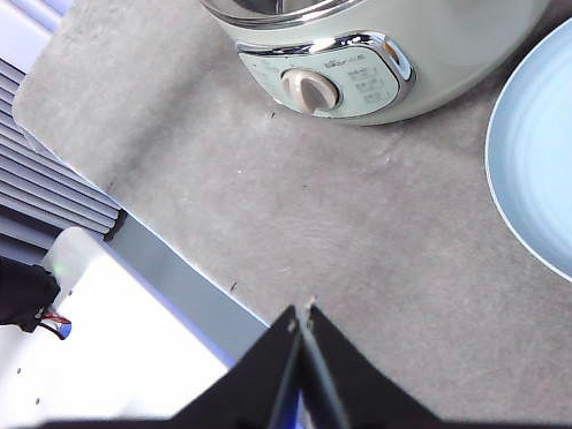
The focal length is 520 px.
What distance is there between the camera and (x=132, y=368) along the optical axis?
0.448 m

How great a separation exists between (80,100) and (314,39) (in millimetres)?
453

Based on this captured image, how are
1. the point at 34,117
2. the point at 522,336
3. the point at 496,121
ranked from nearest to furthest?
the point at 522,336 → the point at 496,121 → the point at 34,117

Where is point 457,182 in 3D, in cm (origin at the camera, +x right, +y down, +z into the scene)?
(11.7, -2.2, 35.3)

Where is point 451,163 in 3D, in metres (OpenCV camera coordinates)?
(0.116, -0.036, 0.362)

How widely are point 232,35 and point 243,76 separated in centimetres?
17.1

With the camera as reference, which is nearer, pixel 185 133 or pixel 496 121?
pixel 496 121

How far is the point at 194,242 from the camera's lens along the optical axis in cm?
46.6

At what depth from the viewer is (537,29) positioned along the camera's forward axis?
363mm

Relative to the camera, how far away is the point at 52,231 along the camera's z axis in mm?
1579

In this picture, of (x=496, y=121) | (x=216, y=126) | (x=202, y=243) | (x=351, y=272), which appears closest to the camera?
(x=496, y=121)

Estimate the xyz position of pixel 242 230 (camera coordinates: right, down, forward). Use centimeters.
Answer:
(-3.7, 1.3, 44.2)

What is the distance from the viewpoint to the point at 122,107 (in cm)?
60.7

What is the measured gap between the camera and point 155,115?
56.8 cm

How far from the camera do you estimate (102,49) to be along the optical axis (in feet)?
2.241

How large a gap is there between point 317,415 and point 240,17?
28.3cm

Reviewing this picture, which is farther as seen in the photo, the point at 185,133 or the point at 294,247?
the point at 185,133

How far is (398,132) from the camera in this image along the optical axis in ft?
1.293

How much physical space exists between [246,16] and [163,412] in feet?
0.992

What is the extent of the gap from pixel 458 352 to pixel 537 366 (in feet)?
0.146

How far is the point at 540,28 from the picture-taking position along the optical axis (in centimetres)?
36.3

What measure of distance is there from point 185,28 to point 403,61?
1.191 feet

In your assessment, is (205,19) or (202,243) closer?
(202,243)
